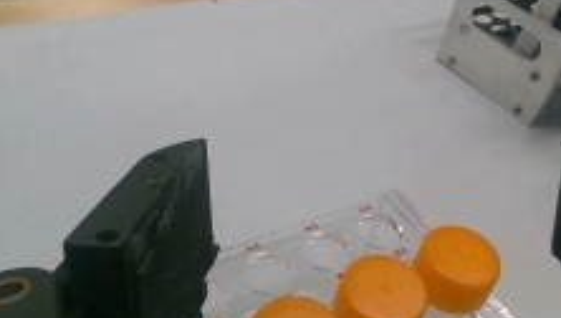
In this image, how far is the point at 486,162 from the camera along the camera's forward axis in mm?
358

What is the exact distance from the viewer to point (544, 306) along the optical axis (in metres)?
0.274

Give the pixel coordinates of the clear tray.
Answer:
(349, 233)

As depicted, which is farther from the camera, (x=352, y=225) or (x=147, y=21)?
(x=147, y=21)

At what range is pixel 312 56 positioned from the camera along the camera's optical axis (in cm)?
43.4

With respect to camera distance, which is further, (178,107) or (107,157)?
(178,107)

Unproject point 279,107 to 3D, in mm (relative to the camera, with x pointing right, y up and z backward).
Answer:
(0, 35, -380)

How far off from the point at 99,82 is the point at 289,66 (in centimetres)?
13.5

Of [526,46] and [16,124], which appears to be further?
[526,46]

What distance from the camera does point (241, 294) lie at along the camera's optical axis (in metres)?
0.182

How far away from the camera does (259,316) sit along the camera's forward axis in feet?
0.381

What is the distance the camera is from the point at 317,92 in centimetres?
39.9

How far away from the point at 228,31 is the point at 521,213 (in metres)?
0.263

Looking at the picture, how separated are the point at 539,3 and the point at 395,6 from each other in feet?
0.553

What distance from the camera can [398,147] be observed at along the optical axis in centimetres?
36.0

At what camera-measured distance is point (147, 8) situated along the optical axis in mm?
460

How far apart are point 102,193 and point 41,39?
0.548 feet

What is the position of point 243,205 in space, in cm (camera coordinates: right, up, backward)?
(-2.0, -2.6, -30.8)
